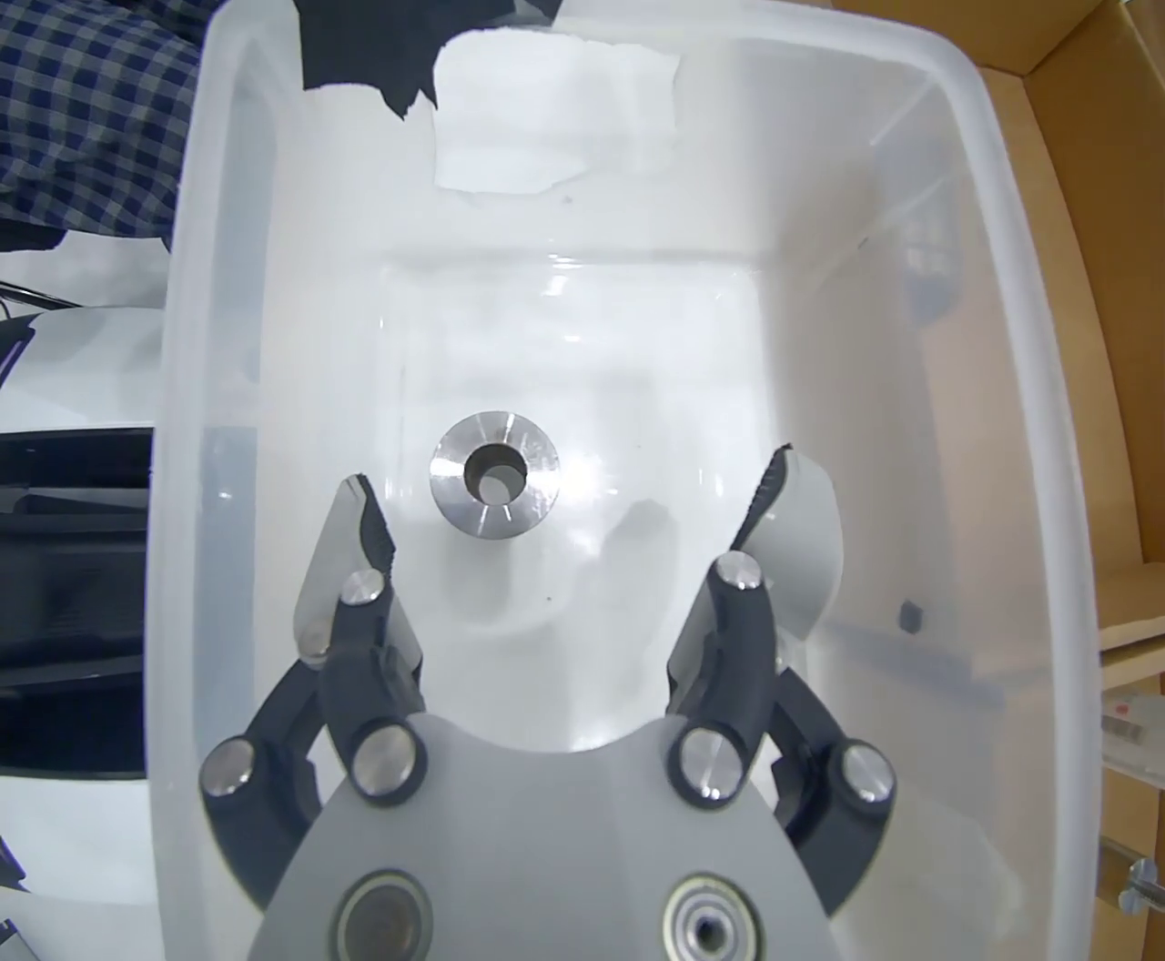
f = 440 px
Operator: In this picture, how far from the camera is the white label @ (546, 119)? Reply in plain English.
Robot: In this image, the depth of the white label @ (546, 119) is roughly 125 millimeters.
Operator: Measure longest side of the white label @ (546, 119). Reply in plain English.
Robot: End to end, the white label @ (546, 119) spans about 70 millimeters.
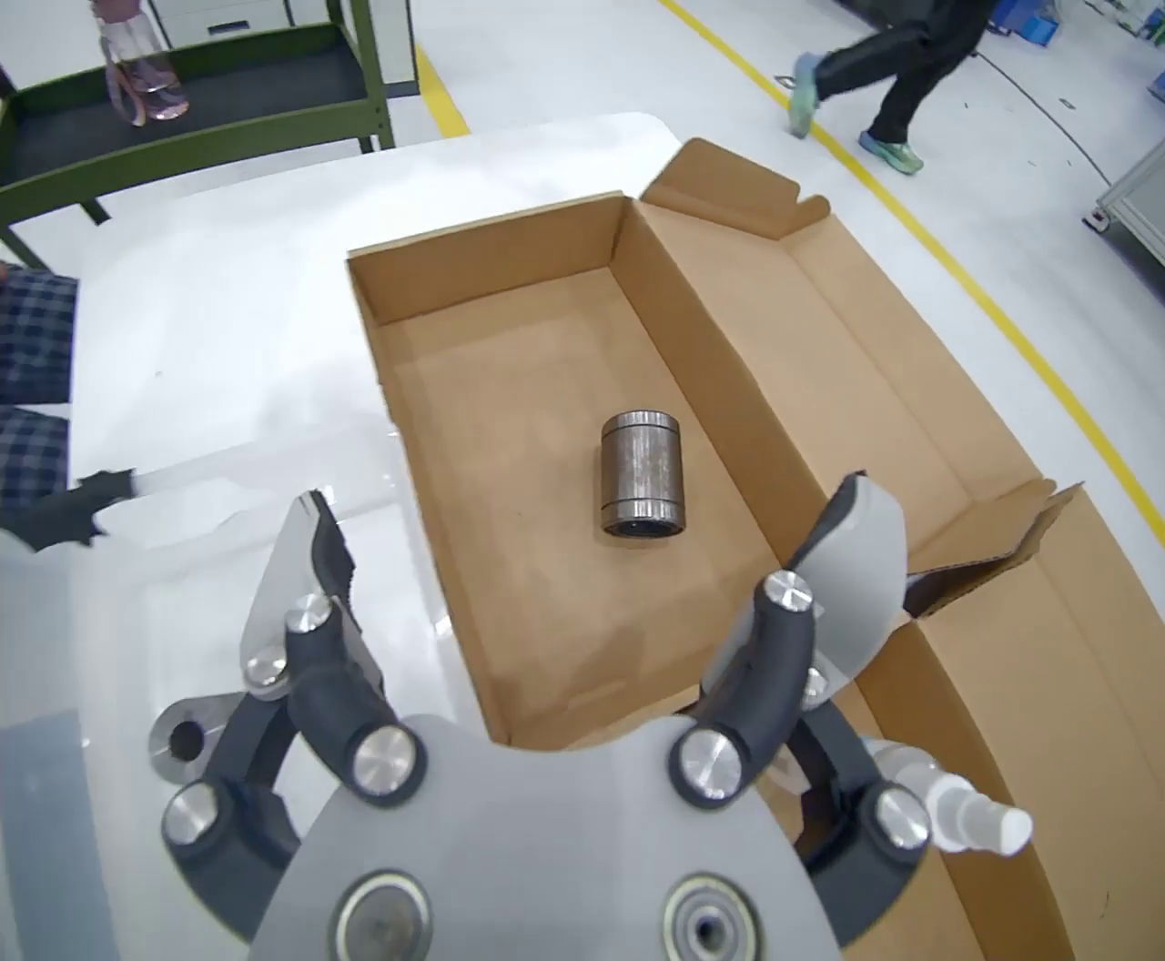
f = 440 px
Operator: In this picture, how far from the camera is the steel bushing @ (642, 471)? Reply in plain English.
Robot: In this image, the depth of the steel bushing @ (642, 471) is roughly 253 millimeters.
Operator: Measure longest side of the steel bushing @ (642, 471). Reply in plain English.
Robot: End to end, the steel bushing @ (642, 471) spans about 81 millimeters.
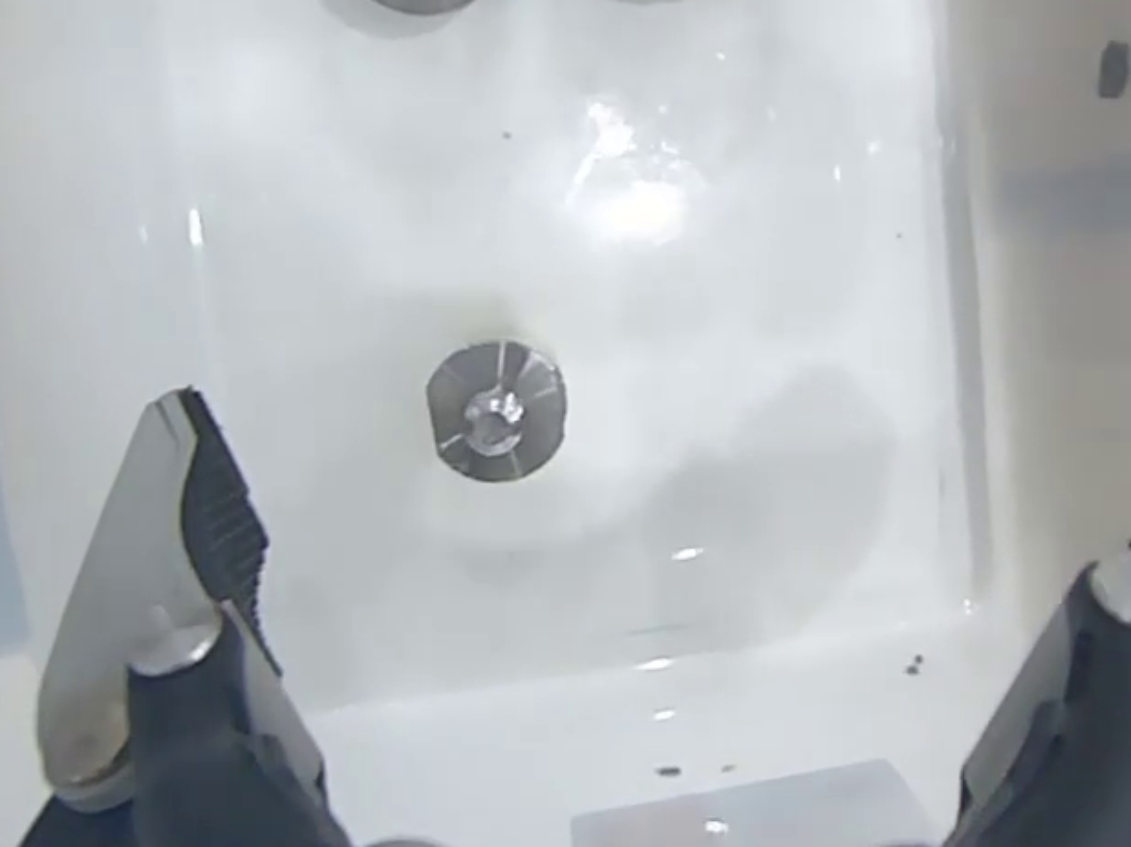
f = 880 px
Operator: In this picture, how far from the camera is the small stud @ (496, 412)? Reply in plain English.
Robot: In this image, the depth of the small stud @ (496, 412) is roughly 149 millimeters.
